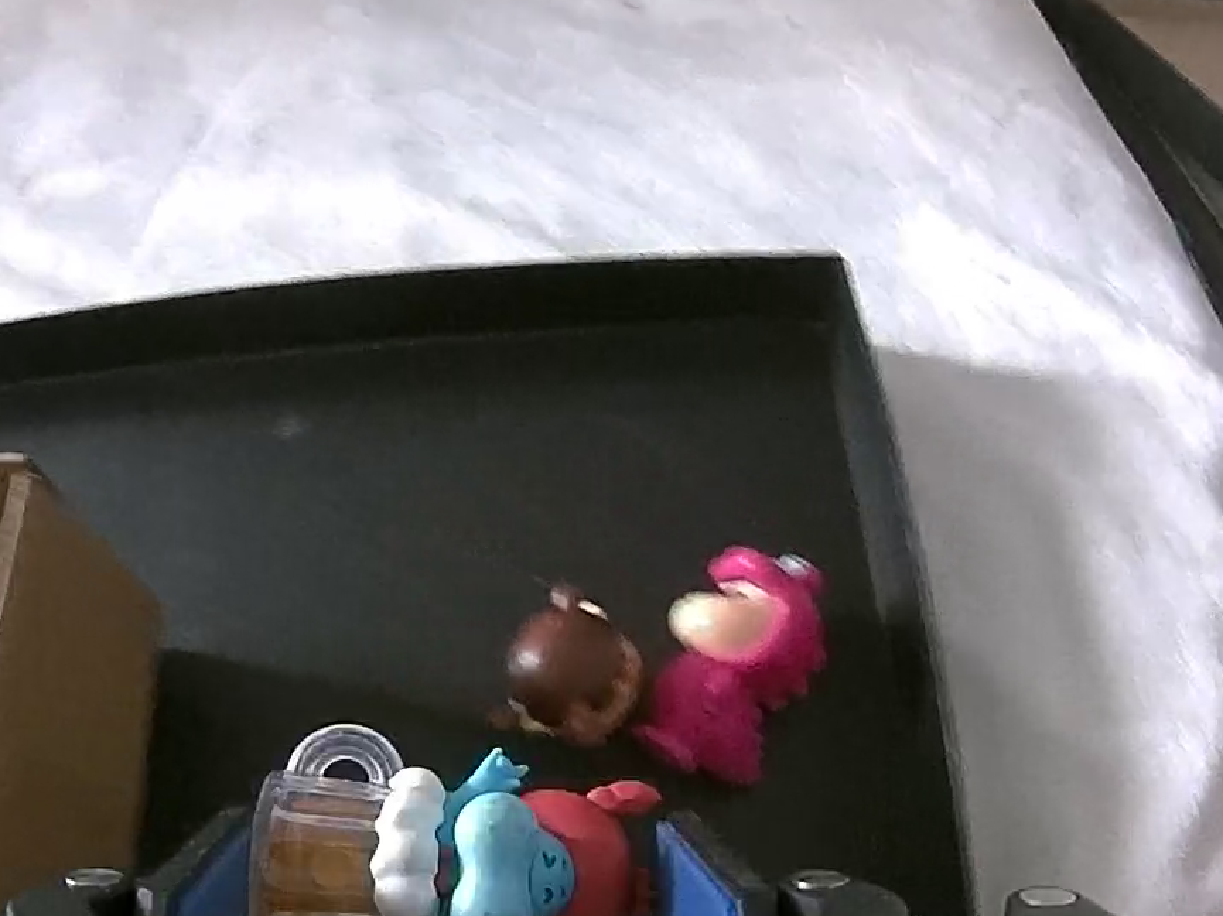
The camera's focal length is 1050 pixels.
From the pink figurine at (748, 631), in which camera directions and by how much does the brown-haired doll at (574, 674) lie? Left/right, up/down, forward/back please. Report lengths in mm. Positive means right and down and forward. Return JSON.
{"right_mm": -46, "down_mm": 11, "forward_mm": -3}
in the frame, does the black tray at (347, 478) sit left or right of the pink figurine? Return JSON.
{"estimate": "left"}
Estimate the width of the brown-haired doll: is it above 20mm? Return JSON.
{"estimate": true}
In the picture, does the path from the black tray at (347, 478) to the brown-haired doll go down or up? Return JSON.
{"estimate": "down"}
